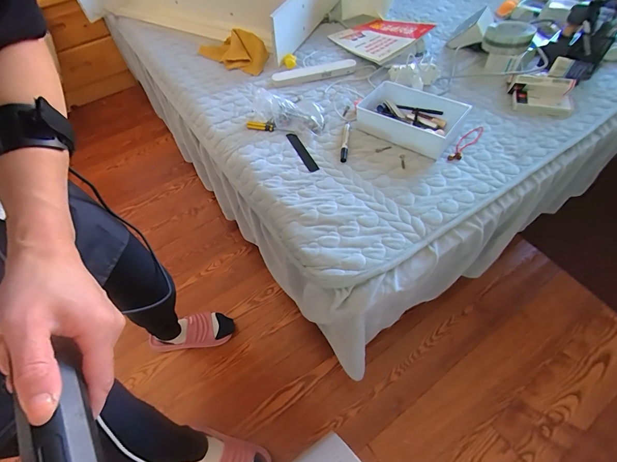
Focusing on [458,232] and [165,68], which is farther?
[165,68]

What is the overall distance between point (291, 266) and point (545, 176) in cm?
57.3

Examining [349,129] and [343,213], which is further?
[349,129]

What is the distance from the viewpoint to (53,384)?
182mm

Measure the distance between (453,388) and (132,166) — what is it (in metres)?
1.453

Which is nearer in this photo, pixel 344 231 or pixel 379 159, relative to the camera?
pixel 344 231

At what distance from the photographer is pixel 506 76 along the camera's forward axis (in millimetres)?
807

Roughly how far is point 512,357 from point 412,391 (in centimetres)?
32.5

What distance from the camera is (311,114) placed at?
2.453 ft

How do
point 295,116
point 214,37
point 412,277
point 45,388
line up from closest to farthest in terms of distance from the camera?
point 45,388
point 412,277
point 295,116
point 214,37

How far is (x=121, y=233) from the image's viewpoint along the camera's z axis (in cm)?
47.8

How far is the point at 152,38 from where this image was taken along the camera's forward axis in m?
1.015

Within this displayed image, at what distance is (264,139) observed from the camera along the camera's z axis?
74.0 centimetres

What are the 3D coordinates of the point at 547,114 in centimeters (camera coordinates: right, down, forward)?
(60.5, -29.4, 76.1)

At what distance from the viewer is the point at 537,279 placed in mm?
986

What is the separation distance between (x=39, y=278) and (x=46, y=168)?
0.094 meters

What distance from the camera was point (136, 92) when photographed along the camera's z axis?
5.028 ft

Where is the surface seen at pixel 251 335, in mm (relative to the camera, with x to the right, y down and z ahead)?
(-174, 320, 926)

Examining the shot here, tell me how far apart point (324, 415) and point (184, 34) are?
1287mm

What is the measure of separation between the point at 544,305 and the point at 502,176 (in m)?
0.578

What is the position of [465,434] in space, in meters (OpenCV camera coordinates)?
(0.396, 0.515, 0.762)

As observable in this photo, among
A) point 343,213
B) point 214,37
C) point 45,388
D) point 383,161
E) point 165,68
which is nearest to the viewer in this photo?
point 45,388

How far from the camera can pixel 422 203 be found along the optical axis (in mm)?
591
